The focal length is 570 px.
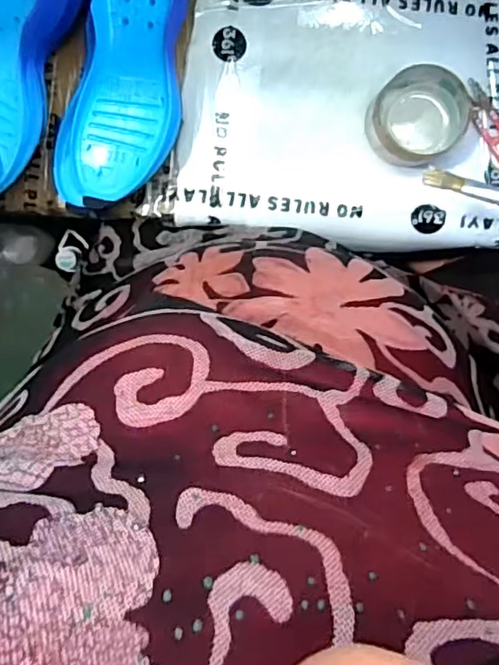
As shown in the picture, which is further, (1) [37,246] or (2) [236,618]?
(1) [37,246]

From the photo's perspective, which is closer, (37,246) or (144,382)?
(144,382)

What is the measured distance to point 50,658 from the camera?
0.557 feet

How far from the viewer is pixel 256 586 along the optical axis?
0.20 m

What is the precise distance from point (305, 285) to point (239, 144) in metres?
0.21

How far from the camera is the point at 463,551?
0.24 meters

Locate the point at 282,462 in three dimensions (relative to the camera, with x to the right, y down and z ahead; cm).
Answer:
(1.4, 4.8, 23.7)

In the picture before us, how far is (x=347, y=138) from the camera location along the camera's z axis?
1.717 feet

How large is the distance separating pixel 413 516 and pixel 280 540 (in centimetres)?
5.9

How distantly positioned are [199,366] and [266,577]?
8.9 centimetres

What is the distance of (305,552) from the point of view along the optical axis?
0.21m

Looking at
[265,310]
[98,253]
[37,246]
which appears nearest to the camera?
[265,310]

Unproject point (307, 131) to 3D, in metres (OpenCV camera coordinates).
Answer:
(0.057, -0.197, 0.524)

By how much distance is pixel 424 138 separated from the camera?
1.648ft

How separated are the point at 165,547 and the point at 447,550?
11.0 cm

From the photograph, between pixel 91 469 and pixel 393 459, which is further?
pixel 393 459

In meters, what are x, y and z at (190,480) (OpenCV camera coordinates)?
(-0.021, 0.050, 0.220)

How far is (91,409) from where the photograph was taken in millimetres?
247

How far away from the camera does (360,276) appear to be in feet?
1.37

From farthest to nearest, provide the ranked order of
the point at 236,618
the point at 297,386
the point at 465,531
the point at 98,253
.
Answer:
the point at 98,253 → the point at 297,386 → the point at 465,531 → the point at 236,618

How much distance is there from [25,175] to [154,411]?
0.38 metres

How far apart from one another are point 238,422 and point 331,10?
438 millimetres

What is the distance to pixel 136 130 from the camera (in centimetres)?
49.3
